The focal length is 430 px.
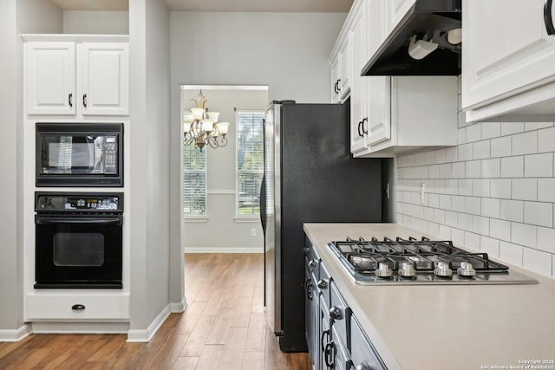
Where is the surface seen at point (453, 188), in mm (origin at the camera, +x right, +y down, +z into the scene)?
(847, 17, 2059)

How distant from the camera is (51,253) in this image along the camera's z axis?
3.28 m

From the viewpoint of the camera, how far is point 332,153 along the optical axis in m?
3.02

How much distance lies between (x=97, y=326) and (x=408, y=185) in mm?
2584

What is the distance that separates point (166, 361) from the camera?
111 inches

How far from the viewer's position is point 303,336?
2.97m

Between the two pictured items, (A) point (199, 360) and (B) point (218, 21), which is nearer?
(A) point (199, 360)

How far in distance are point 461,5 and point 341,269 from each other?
0.88m

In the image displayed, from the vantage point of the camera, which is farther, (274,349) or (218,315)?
(218,315)

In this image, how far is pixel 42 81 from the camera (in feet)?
10.8

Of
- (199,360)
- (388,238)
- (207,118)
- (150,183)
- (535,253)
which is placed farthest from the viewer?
(207,118)

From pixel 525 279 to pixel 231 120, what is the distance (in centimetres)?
591

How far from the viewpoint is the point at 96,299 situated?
10.8ft

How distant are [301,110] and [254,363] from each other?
67.7 inches

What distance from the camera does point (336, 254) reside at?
1.73m

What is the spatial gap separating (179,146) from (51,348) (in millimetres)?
1892

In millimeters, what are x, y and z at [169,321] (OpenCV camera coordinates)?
(-915, 1161, 3635)

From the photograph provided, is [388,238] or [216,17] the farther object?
[216,17]

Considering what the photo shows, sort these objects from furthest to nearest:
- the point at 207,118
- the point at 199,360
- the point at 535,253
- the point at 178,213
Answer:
1. the point at 207,118
2. the point at 178,213
3. the point at 199,360
4. the point at 535,253

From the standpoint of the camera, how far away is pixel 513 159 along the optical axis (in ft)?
5.06

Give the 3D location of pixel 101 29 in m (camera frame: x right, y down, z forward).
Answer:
(-1.59, -1.40, 3.86)

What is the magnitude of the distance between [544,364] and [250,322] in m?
3.07

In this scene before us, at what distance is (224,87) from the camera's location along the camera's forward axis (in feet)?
12.9
